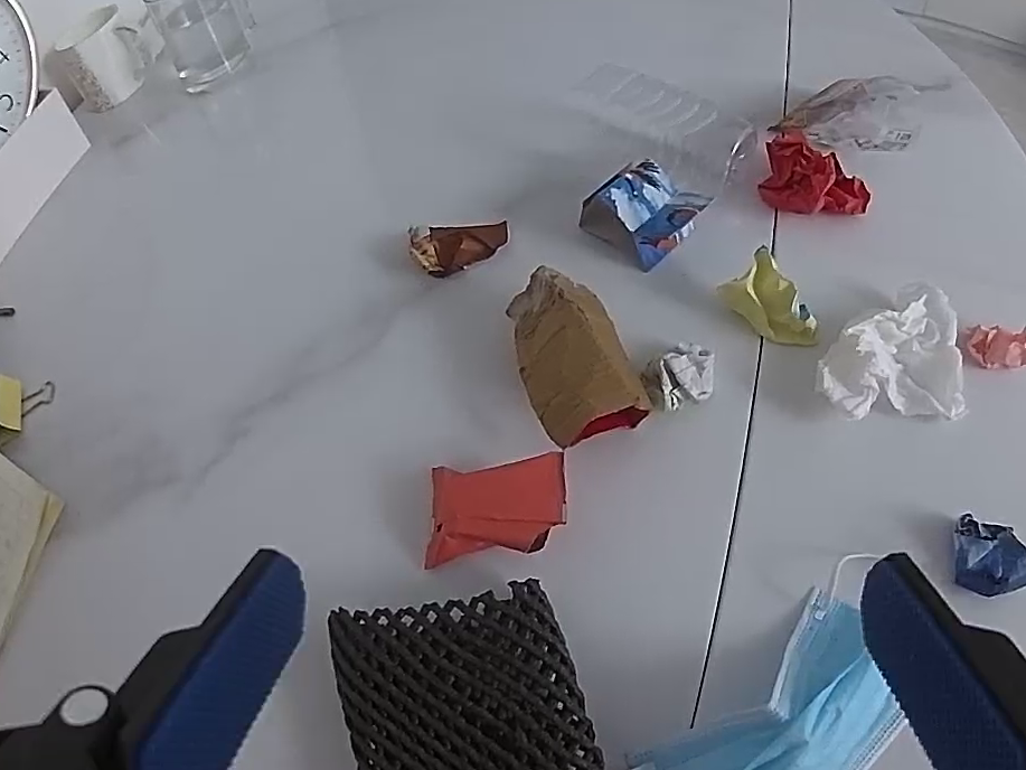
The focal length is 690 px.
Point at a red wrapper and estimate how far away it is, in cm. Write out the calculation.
Pixel: (496, 509)
Opposite edges: (432, 518), (565, 500)
Apparent size = √((565 - 432)² + (518 - 500)²) = 134 px
True size ≈ 6.7 cm
Distance from the camera = focal length · true size / apparent size = 690 · 6.7 / 134 = 34.5 cm
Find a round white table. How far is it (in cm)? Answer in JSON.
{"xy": [393, 18], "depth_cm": 61.8}
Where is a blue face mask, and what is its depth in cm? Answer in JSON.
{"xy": [762, 768], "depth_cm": 24.7}
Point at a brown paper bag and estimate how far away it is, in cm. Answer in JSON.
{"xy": [572, 359], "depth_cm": 34.6}
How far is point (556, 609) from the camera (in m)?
0.32
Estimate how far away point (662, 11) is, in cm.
59.5
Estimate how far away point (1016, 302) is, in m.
0.40
